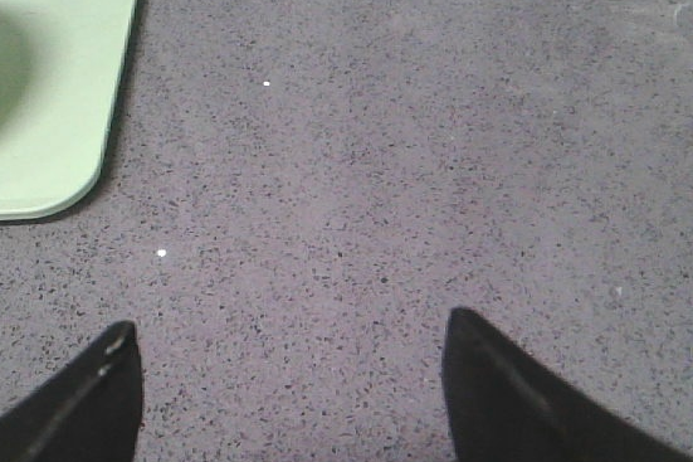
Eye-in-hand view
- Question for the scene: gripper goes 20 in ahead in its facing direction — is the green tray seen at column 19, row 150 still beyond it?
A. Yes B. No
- B
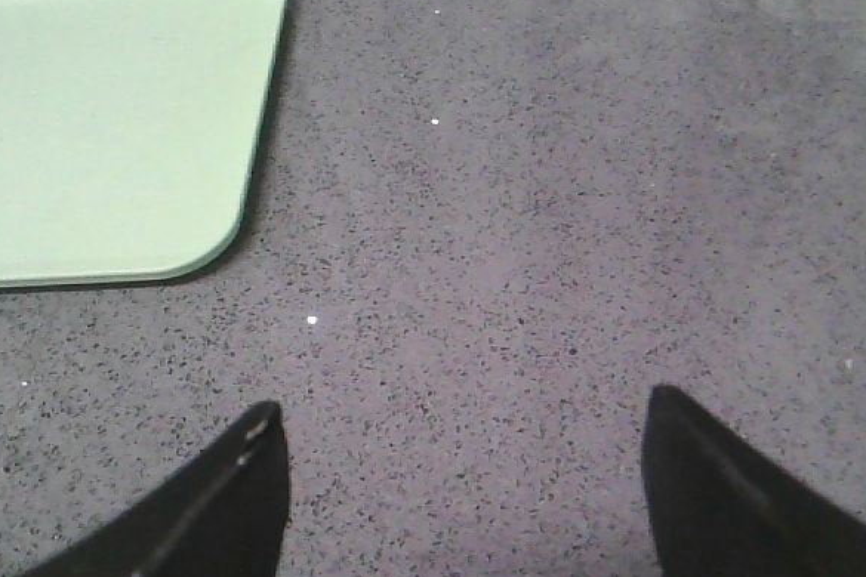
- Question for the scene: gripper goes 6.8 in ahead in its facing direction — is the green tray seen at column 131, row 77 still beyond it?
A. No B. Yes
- B
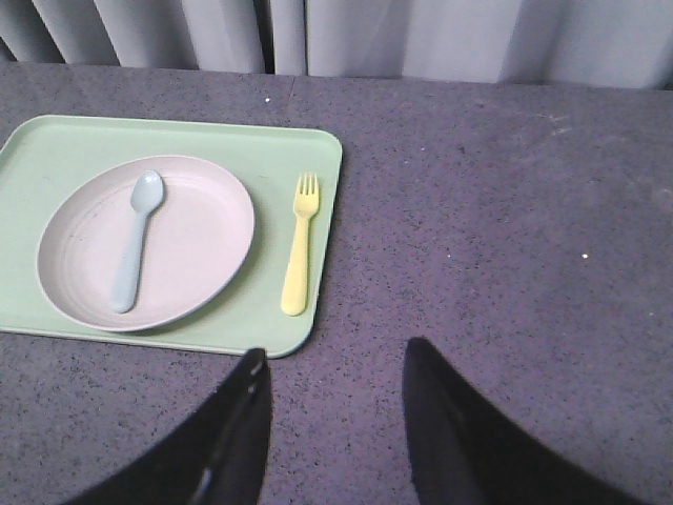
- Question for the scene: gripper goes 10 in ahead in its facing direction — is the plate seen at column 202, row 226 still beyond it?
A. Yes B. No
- A
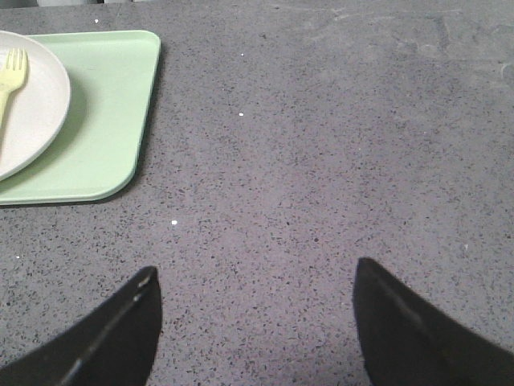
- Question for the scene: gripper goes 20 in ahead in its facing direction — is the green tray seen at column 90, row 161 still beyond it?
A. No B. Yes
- A
